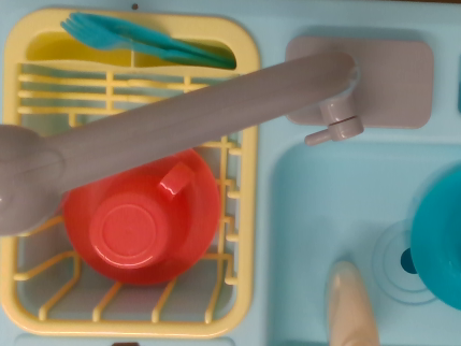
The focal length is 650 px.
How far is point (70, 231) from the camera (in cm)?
42.4
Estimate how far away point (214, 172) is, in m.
0.440
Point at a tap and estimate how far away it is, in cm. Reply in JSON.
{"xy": [22, 172], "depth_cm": 18.6}
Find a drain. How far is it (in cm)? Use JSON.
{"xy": [399, 280], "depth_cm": 45.4}
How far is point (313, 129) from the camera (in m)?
0.384
